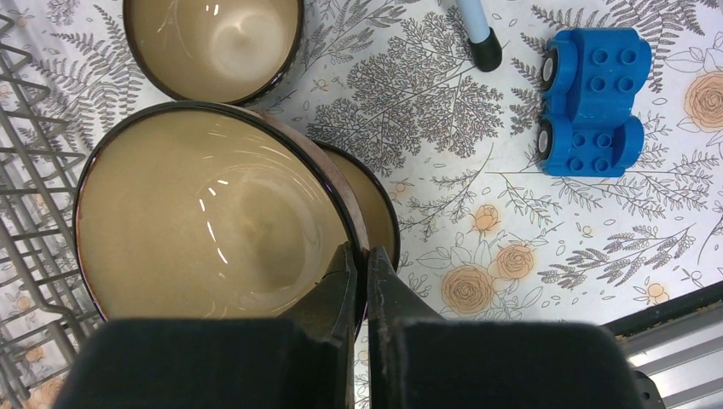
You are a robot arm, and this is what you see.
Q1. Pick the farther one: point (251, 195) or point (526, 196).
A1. Point (526, 196).

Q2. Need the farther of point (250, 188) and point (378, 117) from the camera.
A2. Point (378, 117).

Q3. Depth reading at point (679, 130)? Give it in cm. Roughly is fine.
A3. 26 centimeters.

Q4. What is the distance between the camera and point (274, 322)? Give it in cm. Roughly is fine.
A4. 3 centimeters.

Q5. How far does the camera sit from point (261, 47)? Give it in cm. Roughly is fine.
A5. 27 centimeters.

